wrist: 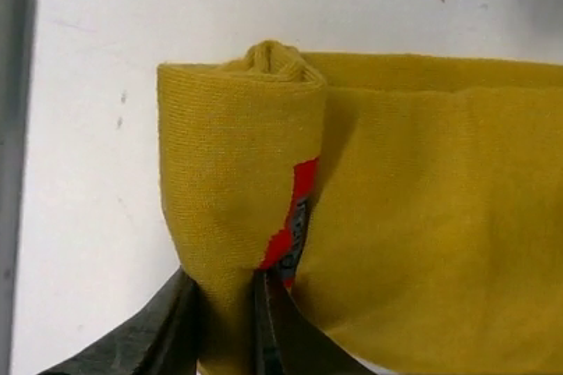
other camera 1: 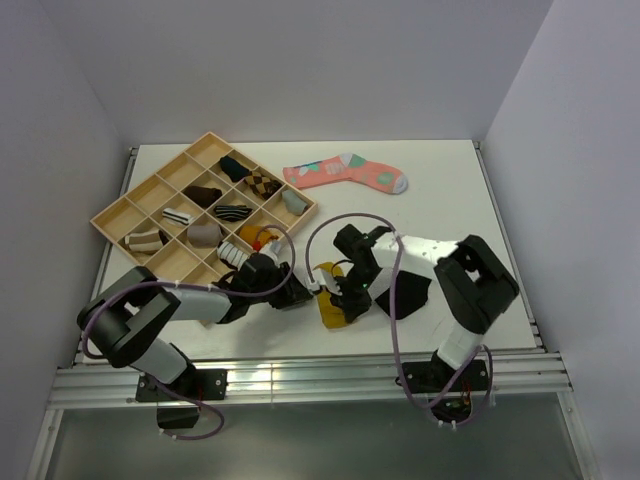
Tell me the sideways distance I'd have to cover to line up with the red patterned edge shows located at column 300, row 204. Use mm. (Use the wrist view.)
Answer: right 18 mm
